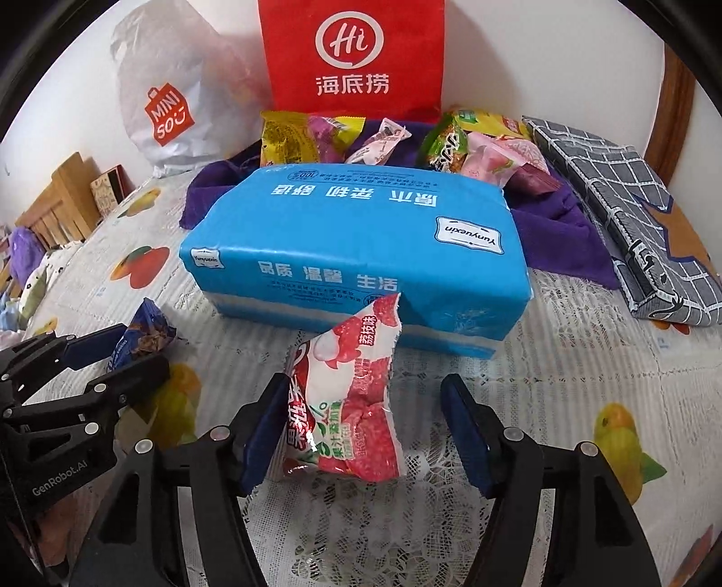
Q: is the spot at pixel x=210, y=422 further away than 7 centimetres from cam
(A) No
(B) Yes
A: B
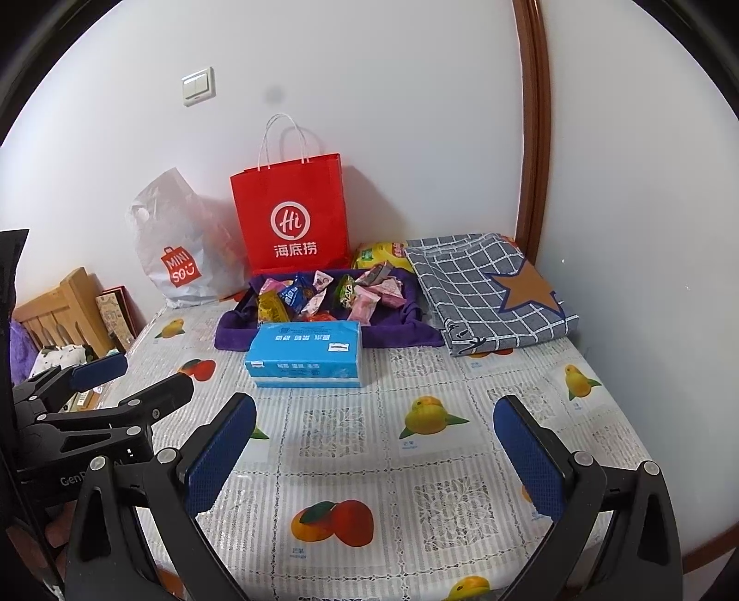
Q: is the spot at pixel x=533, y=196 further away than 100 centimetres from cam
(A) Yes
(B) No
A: B
